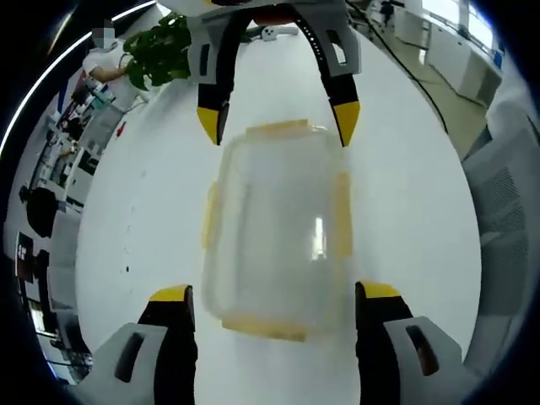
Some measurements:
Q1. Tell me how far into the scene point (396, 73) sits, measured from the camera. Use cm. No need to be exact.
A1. 25 cm.

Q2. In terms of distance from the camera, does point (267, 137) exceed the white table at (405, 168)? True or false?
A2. True.

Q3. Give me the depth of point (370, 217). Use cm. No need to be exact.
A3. 18 cm.

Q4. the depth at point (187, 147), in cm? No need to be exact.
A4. 30 cm.

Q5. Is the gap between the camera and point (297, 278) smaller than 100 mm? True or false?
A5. False.

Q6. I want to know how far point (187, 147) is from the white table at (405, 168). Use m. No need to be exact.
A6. 0.36 m.

